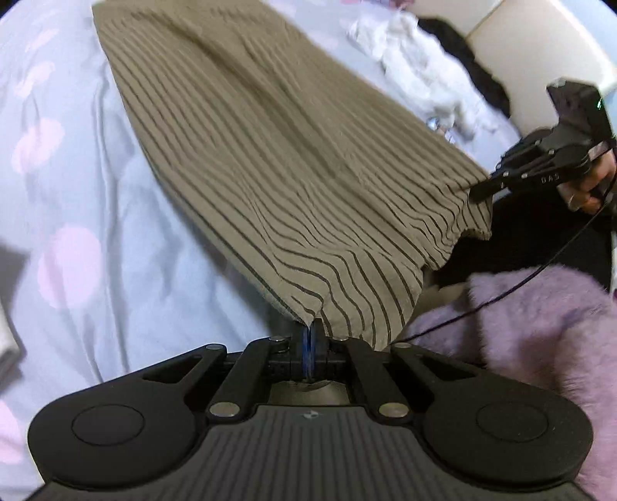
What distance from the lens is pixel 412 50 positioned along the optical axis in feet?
1.485

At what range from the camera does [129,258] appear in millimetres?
200

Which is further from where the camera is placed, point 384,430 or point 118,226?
point 118,226

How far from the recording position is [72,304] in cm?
16.8

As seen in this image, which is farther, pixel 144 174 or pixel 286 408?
pixel 144 174

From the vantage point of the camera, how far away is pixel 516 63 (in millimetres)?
615

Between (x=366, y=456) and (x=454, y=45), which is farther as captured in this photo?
(x=454, y=45)

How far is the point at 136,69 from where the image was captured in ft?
0.747

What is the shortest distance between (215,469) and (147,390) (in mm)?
32

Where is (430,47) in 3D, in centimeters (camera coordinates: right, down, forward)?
(25.7, -45.5, 47.2)

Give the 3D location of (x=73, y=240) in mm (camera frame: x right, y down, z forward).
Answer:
(-201, -12, 181)

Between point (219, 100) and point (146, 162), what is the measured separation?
0.319 feet

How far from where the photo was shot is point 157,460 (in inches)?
1.59

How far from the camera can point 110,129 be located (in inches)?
8.51

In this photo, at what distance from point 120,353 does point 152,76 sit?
277mm

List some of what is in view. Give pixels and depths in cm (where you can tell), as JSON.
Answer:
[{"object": "bed", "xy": [116, 247], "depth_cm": 19.7}, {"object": "striped garment", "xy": [293, 162]}]

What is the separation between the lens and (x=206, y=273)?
0.226 metres

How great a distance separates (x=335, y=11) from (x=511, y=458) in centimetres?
80.3
